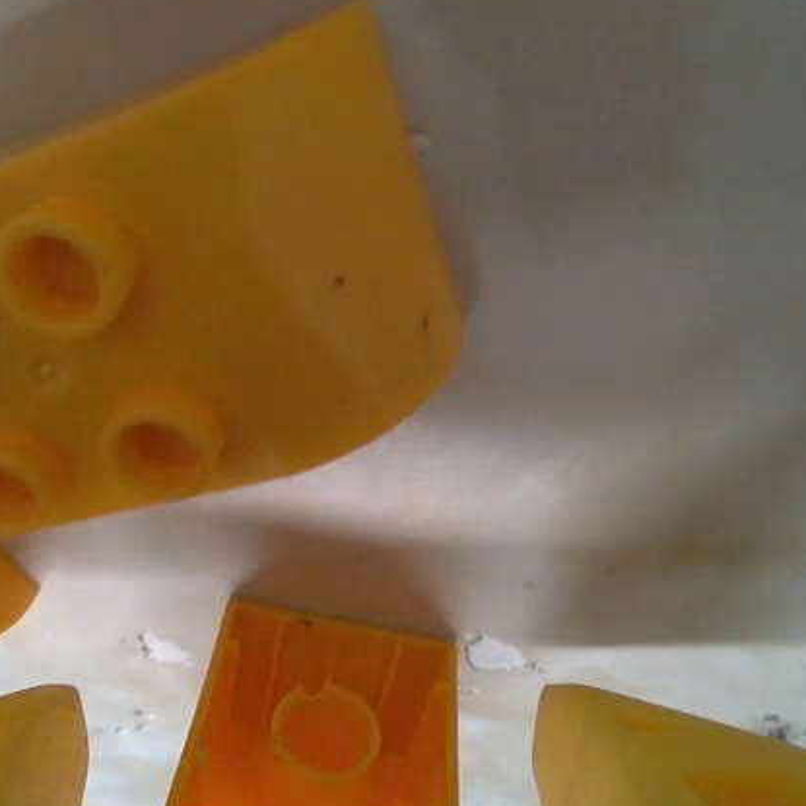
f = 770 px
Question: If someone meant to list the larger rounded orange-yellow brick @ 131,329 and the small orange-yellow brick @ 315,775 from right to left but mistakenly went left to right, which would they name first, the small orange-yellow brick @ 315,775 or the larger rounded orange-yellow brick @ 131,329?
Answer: the larger rounded orange-yellow brick

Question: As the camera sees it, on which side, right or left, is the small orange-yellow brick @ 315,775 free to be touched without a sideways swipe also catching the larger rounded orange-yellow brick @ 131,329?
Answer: right

